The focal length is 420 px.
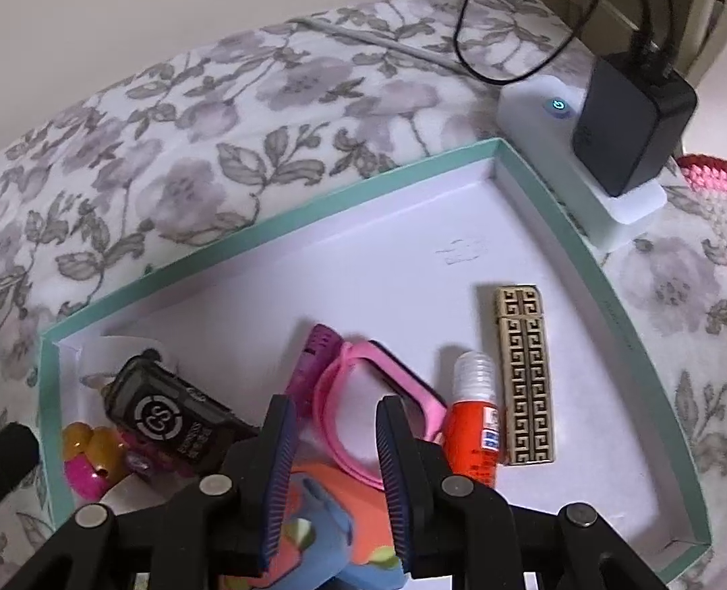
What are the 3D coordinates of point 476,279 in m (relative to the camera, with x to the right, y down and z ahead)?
(0.057, -0.008, 0.204)

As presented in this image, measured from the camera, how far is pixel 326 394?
0.176 metres

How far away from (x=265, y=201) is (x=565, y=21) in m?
0.457

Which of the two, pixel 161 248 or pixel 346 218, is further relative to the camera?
pixel 161 248

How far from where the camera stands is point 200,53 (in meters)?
0.344

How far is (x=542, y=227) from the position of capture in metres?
0.200

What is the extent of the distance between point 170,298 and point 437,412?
0.156 metres

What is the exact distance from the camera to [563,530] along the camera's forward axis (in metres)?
0.066

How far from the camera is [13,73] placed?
0.299 meters

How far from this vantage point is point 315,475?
14.7cm

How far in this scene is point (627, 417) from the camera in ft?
0.536

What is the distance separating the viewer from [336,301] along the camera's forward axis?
20.9cm

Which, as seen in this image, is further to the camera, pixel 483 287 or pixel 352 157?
pixel 352 157

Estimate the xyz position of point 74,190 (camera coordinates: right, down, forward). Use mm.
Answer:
(-249, -92, 289)

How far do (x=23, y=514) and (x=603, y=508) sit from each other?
0.342 metres

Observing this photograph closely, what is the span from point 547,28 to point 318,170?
0.264m
